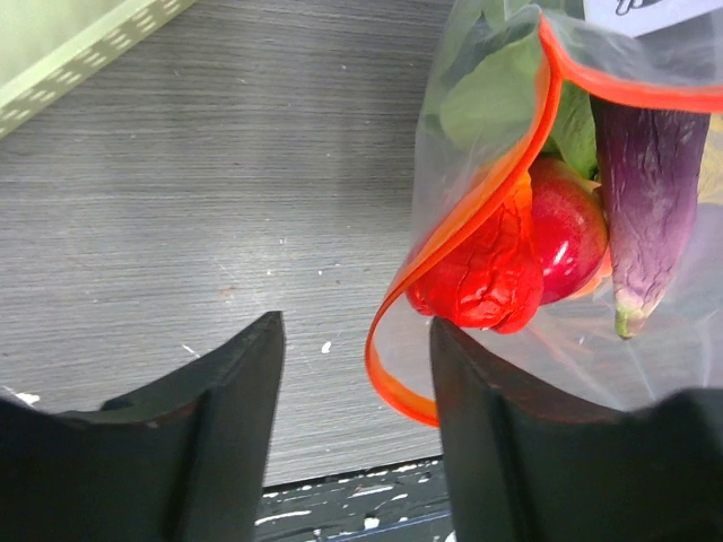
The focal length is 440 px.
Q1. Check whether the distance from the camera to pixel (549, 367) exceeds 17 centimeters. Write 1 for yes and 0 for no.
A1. 1

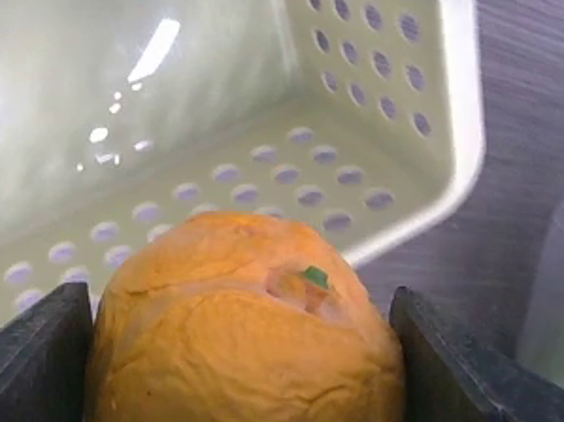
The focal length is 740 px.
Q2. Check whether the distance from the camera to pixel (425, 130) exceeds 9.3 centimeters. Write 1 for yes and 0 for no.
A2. 1

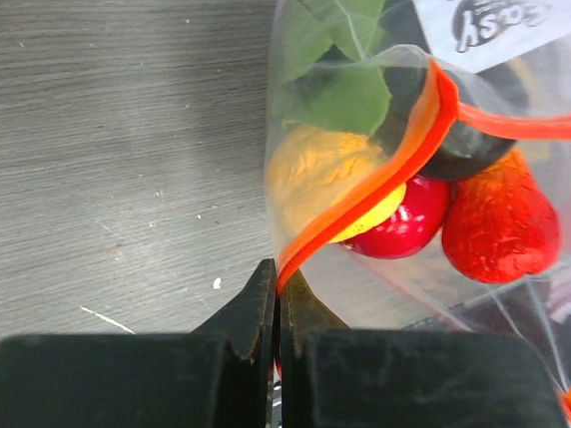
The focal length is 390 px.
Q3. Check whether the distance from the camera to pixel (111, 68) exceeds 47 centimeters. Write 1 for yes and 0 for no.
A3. 0

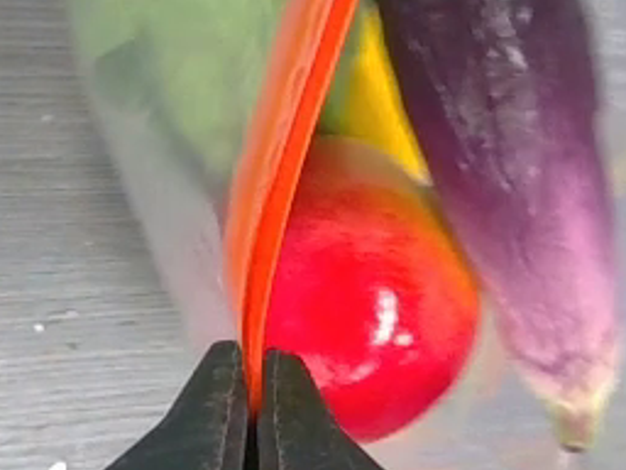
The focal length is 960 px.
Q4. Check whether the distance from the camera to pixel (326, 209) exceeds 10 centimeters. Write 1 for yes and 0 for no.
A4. 1

